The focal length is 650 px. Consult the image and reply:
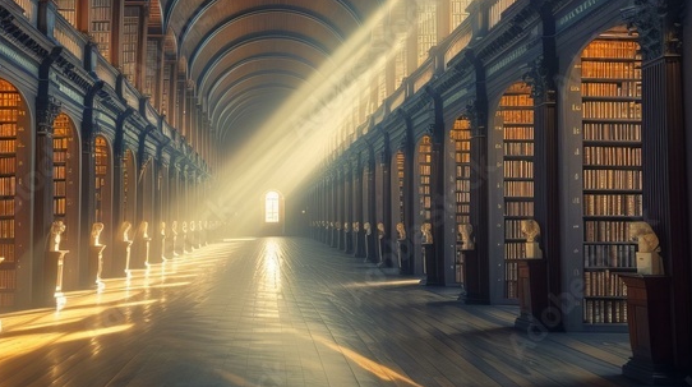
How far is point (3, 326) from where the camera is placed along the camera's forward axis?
7.62 m

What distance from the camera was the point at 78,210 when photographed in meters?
10.8

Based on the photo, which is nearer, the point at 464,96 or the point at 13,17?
the point at 13,17

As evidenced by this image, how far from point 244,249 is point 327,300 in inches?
670

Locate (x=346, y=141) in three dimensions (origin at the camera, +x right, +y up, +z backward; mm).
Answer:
(-48, 1979, -24773)

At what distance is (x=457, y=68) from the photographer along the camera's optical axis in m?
10.8

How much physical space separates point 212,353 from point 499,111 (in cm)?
594

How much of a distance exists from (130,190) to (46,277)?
7.07 metres

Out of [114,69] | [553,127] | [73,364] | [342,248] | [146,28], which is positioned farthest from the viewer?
[342,248]

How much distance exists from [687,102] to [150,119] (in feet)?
45.8

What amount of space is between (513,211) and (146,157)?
406 inches

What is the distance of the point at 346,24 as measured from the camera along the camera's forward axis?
967 inches

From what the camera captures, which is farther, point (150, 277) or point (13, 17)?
point (150, 277)

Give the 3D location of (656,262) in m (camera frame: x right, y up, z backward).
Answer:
(2.53, -0.57, -5.64)

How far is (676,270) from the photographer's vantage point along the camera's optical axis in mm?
5591

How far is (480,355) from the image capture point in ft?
20.6

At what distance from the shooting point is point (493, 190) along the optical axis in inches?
389

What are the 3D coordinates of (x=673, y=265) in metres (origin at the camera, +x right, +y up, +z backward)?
(2.64, -0.58, -5.60)

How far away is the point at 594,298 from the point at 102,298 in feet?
23.8

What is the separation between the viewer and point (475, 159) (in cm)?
1005

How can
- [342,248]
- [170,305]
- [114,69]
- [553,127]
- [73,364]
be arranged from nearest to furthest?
[73,364], [553,127], [170,305], [114,69], [342,248]

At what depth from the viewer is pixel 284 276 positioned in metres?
14.5
